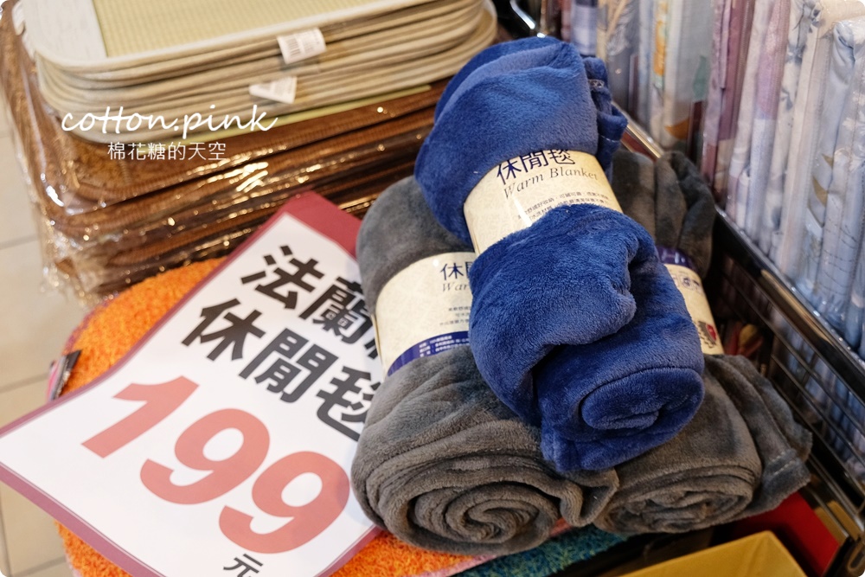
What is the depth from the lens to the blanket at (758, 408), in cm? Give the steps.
Edge pixels: (679, 153), (669, 532)
Real size across the view ≈ 33.7 cm
Apparent size = √((679 - 669)² + (532 - 153)²) = 379 px
Focal length ≈ 870 px
Distance = focal length × real size / apparent size = 870 × 33.7 / 379 = 77.4 cm
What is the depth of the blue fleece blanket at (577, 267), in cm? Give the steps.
Edge pixels: (485, 48), (624, 461)
Real size across the view ≈ 32.8 cm
Apparent size = √((624 - 485)² + (461 - 48)²) = 436 px
Distance = focal length × real size / apparent size = 870 × 32.8 / 436 = 65.4 cm
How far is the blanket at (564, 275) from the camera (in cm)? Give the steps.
Edge pixels: (486, 49), (625, 462)
Real size across the view ≈ 32.8 cm
Apparent size = √((625 - 486)² + (462 - 49)²) = 436 px
Distance = focal length × real size / apparent size = 870 × 32.8 / 436 = 65.4 cm
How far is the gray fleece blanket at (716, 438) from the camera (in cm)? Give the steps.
Edge pixels: (682, 153), (665, 533)
Real size across the view ≈ 33.7 cm
Apparent size = √((682 - 665)² + (533 - 153)²) = 380 px
Distance = focal length × real size / apparent size = 870 × 33.7 / 380 = 77.2 cm
